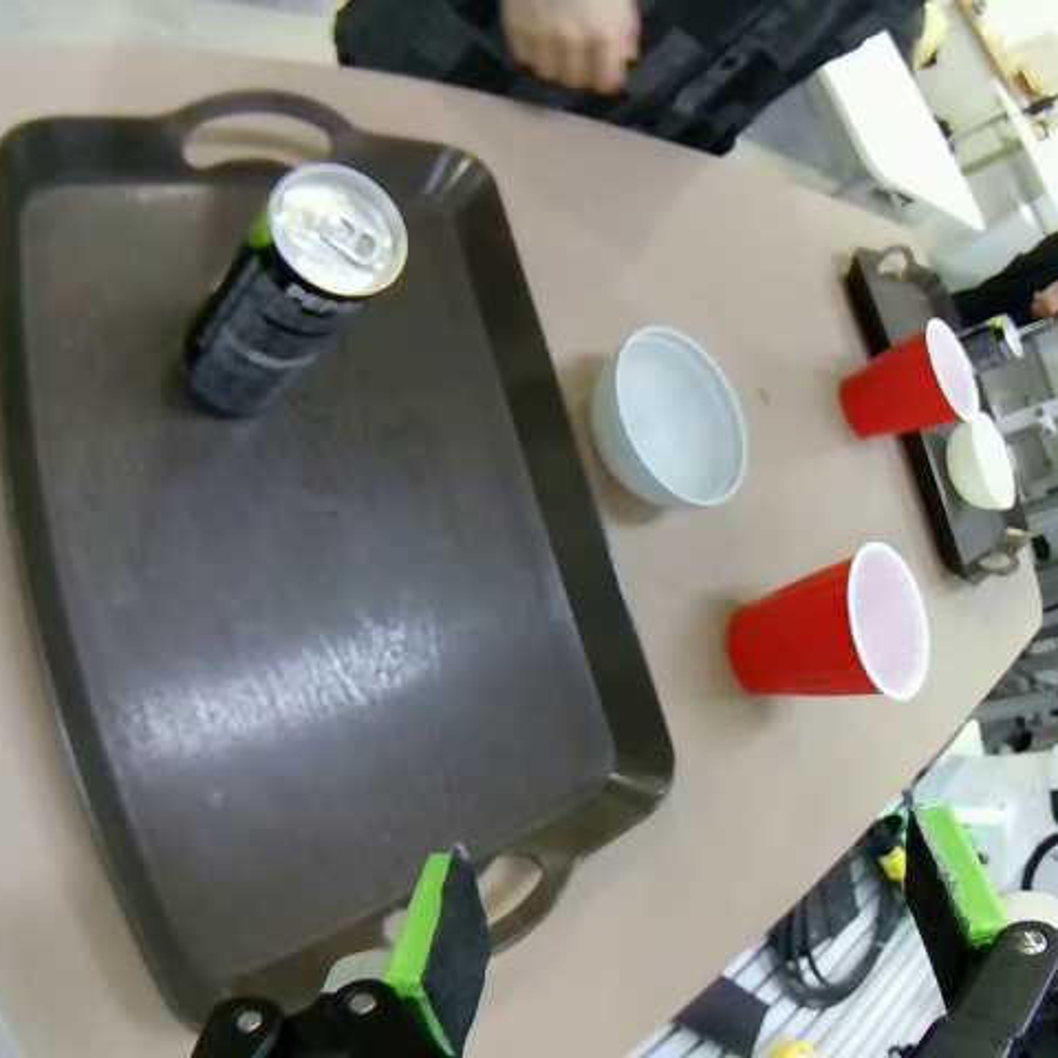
Checking: how far is the white bowl seen at (666, 417) from my camera right now?

The camera depth at the white bowl seen at (666, 417) is 50.9 cm.

Measure the width of the red cup seen at (915, 386) from the image.

From the image, the width of the red cup seen at (915, 386) is estimated at 8.4 cm.

In the actual world, the white bowl seen at (666, 417) is how far from the red cup seen at (915, 386)?

The real-world distance between the white bowl seen at (666, 417) and the red cup seen at (915, 386) is approximately 29.6 cm.

